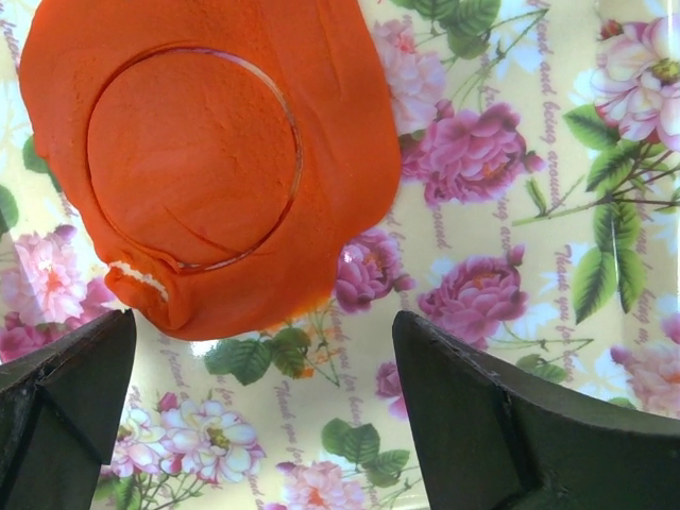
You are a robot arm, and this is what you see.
Right now, the floral tray located at (525, 244) is 8.9 cm from the gripper tips.
